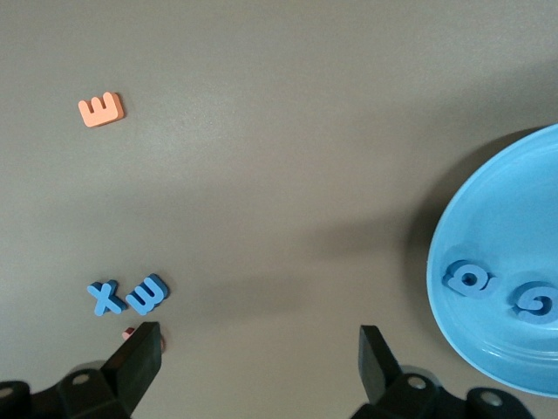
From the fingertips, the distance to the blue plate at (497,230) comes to 18.7 centimetres.
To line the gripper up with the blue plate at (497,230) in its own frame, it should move 16.4 centimetres to the right and 4.3 centimetres up.
